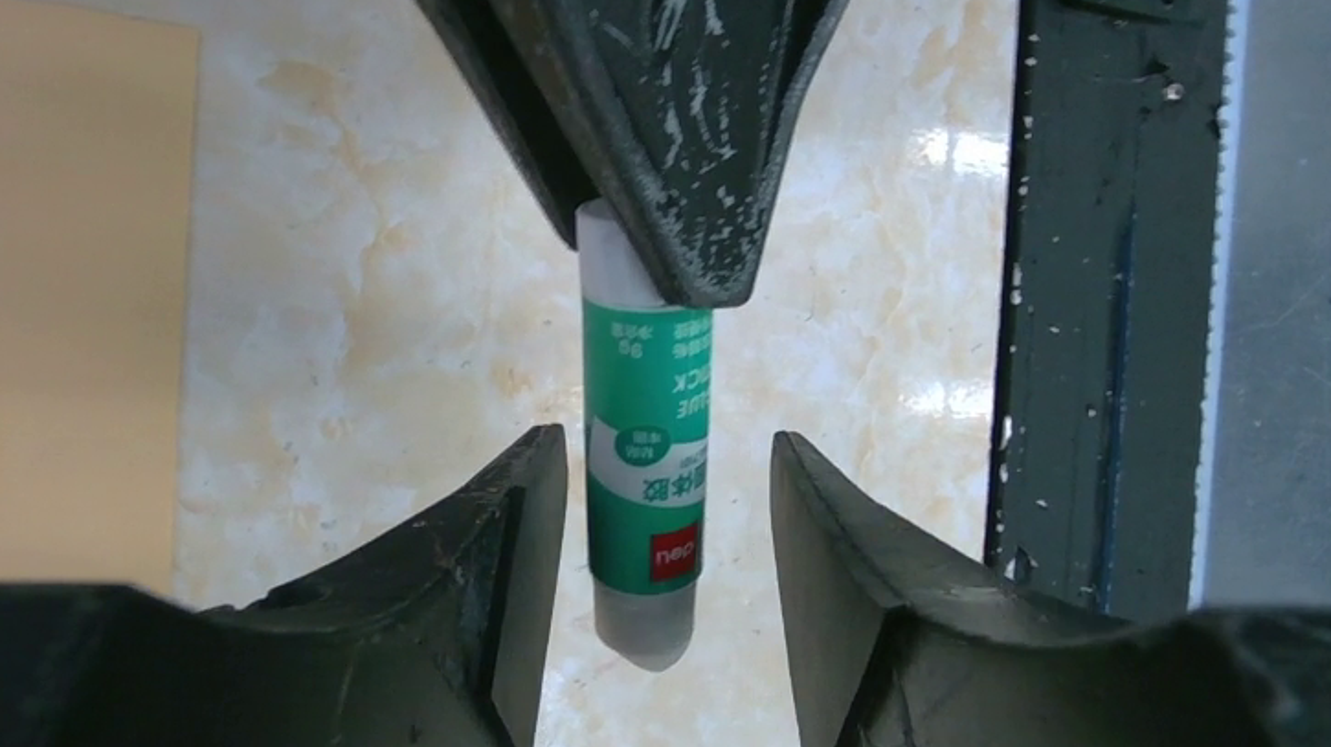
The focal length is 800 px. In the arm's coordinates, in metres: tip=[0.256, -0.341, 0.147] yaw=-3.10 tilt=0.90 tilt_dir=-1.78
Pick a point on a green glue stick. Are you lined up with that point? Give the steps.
Green glue stick: at (647, 336)
Where the gripper would land if lowered straight down: (662, 453)
Error right in the image ≈ -0.015 m
Error up in the image ≈ 0.022 m
Image right, in the arm's axes = (cos(yaw), sin(yaw)) = (cos(-3.10), sin(-3.10)) = (-0.999, -0.042)
Image up, in the arm's axes = (-sin(yaw), cos(yaw)) = (0.042, -0.999)
Move = error right × image right + error up × image up = -0.015 × (-0.999, -0.042) + 0.022 × (0.042, -0.999) = (0.016, -0.021) m
New position = tip + move = (0.256, -0.341) + (0.016, -0.021) = (0.272, -0.362) m
Distance to move = √(0.016² + (-0.021)²) = 0.026 m
Lined up (within 0.02 m)? 0.026 ≥ 0.02, so no
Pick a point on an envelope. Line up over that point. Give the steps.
Envelope: at (30, 92)
Where the gripper would land if lowered straight down: (662, 453)
Error right in the image ≈ -0.148 m
Error up in the image ≈ 0.091 m
Image right, in the arm's axes = (cos(yaw), sin(yaw)) = (cos(-3.10), sin(-3.10)) = (-0.999, -0.042)
Image up, in the arm's axes = (-sin(yaw), cos(yaw)) = (0.042, -0.999)
Move = error right × image right + error up × image up = -0.148 × (-0.999, -0.042) + 0.091 × (0.042, -0.999) = (0.152, -0.085) m
New position = tip + move = (0.256, -0.341) + (0.152, -0.085) = (0.408, -0.426) m
Distance to move = √(0.152² + (-0.085)²) = 0.174 m
Lined up already (within 0.02 m)? 0.174 ≥ 0.02, so no
